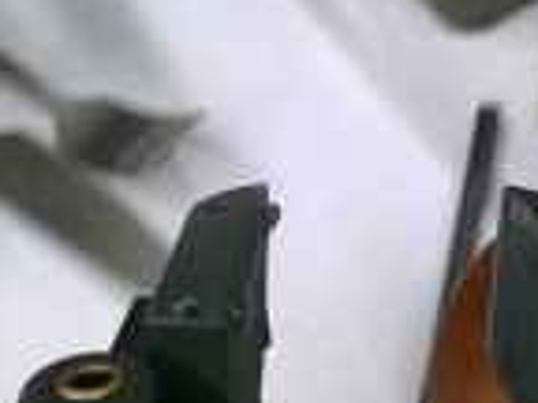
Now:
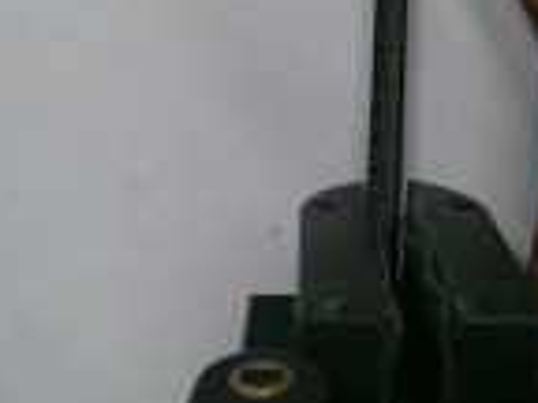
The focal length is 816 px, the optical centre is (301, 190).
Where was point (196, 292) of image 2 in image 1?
out of view
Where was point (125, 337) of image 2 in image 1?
out of view
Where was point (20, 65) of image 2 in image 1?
out of view
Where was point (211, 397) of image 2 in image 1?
on the gripper
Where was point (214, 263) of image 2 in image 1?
out of view
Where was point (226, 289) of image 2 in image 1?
out of view
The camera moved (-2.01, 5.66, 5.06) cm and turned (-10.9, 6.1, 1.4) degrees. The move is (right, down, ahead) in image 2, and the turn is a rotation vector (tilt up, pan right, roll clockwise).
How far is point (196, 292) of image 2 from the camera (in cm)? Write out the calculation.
Match in image 1: out of view, so can't triangulate
Estimated depth ~ 11.4 cm
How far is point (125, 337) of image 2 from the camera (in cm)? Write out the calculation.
Match in image 1: out of view, so can't triangulate
Estimated depth ~ 11.2 cm
